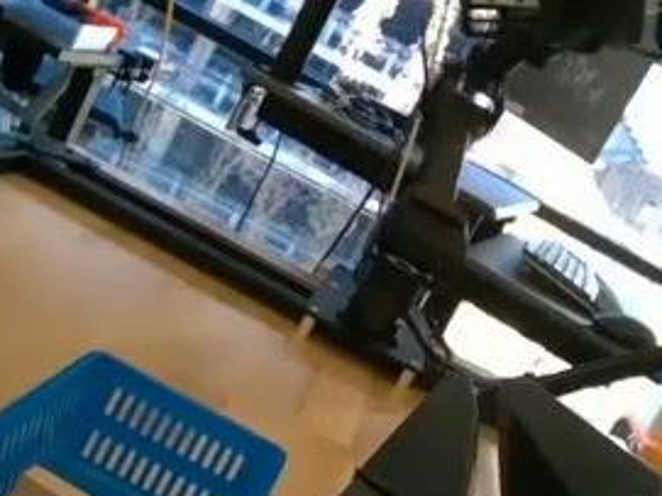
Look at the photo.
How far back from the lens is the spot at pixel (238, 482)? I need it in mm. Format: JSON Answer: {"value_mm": 419}
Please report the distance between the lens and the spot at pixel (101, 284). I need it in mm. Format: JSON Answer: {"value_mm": 654}
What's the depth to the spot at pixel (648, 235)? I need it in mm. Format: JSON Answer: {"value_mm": 3635}
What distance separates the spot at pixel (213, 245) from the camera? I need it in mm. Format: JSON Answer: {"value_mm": 830}
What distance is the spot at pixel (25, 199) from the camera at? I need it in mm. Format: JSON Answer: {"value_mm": 745}
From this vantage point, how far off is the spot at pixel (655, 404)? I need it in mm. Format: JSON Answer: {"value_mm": 3310}
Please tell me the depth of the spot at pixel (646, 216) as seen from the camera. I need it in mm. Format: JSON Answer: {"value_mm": 3623}
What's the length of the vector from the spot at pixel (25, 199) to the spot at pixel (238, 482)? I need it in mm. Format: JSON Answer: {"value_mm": 430}
